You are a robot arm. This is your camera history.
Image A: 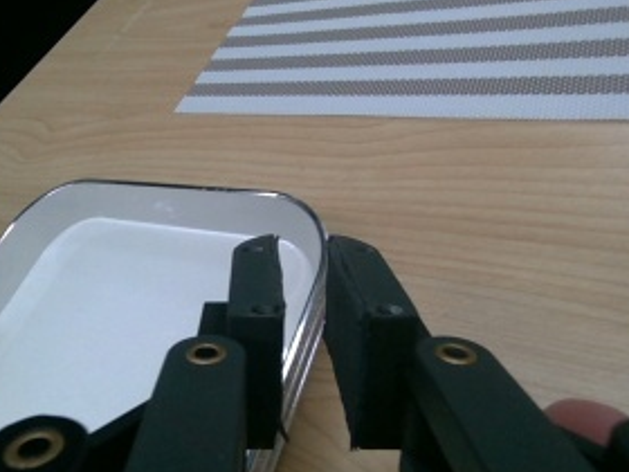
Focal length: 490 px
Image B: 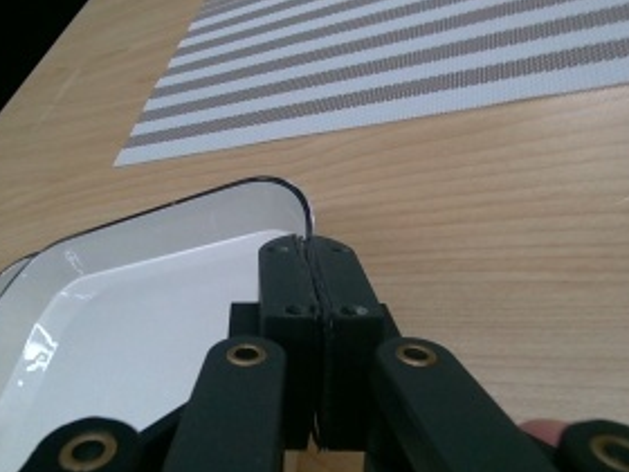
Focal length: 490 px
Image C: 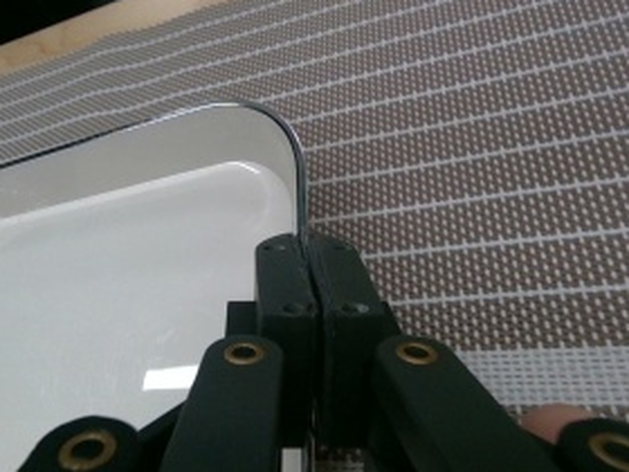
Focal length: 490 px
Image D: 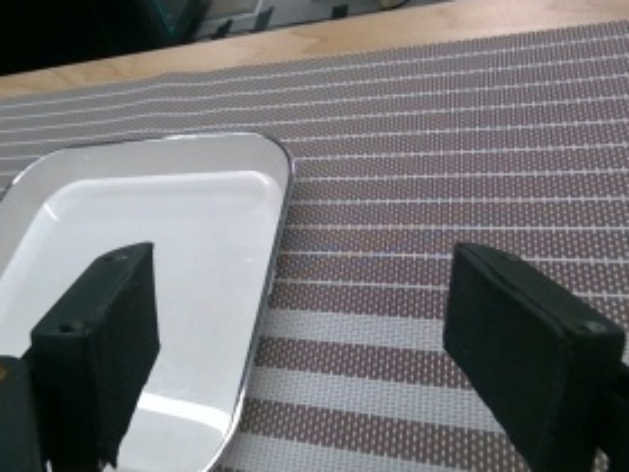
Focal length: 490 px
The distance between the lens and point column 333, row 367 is 16.4 cm.
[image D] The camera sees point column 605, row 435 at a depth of 7.4 cm.
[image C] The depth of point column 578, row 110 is 12.9 cm.
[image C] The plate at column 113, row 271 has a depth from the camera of 15.0 cm.
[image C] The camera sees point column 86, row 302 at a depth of 14.6 cm.
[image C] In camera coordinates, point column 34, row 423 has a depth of 12.1 cm.
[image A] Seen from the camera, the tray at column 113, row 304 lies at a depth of 19.3 cm.
